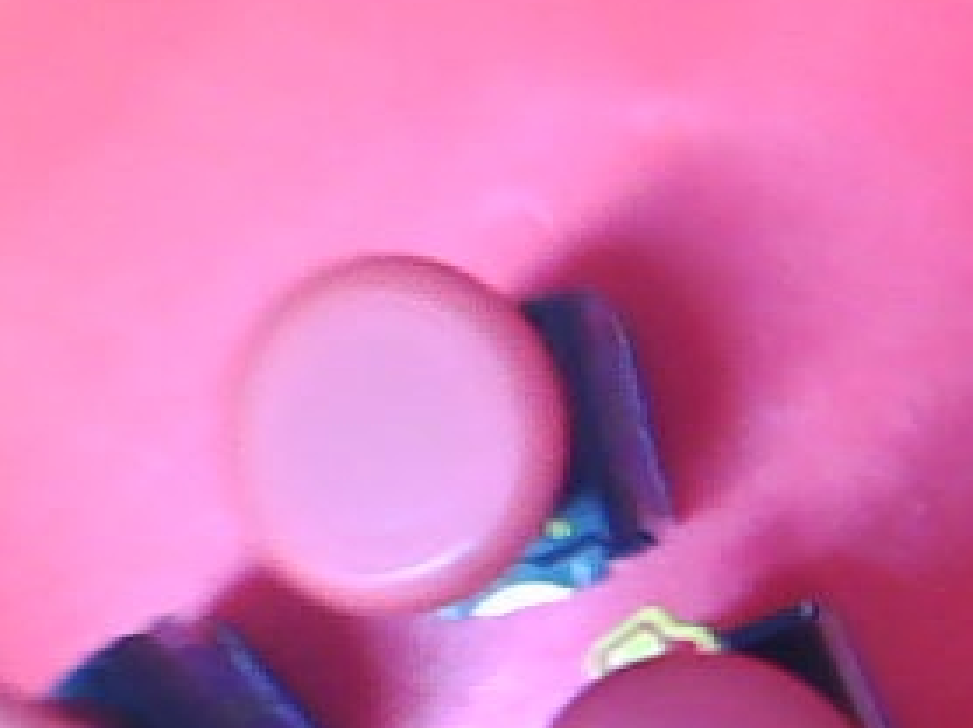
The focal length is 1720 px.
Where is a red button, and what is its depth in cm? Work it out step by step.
Location: (400, 418)
Endpoints: (400, 260), (400, 610)
Size in the image = 610 − 260 = 350 px
Actual size ≈ 3.6 cm
Distance from the camera = focal length × actual size ÷ size in the image = 1720 × 3.6 ÷ 350 = 17.7 cm
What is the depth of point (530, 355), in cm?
17.7
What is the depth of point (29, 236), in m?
0.277
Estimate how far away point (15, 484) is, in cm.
27.7
